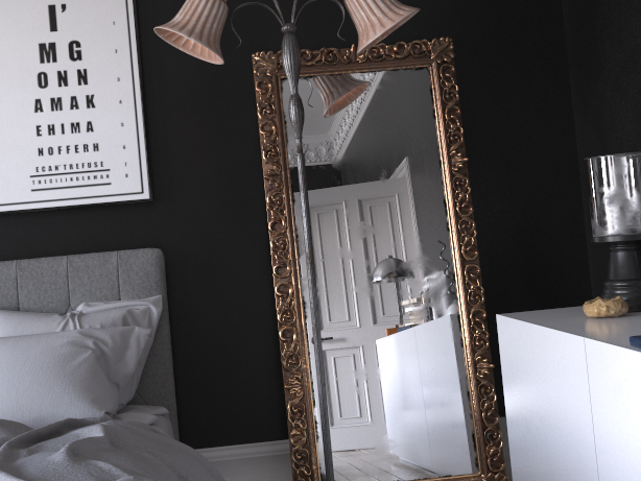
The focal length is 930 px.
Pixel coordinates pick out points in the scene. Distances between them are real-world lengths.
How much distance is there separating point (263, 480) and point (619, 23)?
2.63 metres

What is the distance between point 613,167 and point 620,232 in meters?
0.26

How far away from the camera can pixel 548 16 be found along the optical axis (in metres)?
4.63

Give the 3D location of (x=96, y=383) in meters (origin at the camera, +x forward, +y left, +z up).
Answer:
(3.68, 0.89, -0.57)

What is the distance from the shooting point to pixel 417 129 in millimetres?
4487

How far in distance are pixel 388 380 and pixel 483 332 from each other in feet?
1.66

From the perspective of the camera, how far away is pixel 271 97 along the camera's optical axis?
4414 mm

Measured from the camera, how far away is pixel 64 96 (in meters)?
4.29

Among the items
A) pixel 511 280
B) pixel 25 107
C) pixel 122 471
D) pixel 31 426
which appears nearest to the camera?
pixel 122 471

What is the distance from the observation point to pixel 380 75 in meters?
4.49

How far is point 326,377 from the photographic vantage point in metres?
4.34

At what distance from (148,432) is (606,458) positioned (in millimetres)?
1566

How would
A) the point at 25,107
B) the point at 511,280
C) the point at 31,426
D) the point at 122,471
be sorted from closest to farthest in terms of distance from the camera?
1. the point at 122,471
2. the point at 31,426
3. the point at 25,107
4. the point at 511,280

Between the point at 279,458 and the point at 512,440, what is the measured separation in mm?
1111

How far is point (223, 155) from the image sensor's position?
443 centimetres

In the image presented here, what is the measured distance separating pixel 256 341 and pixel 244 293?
0.78ft

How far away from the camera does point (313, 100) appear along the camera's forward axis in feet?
14.6

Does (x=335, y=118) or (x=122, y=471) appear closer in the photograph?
(x=122, y=471)

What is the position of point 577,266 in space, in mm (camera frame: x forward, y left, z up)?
(4654, -1261, -125)

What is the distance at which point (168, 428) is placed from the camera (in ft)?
12.9

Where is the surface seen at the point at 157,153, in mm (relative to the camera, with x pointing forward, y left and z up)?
(4395, 785, 416)

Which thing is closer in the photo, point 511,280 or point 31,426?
point 31,426

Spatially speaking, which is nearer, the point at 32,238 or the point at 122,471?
the point at 122,471
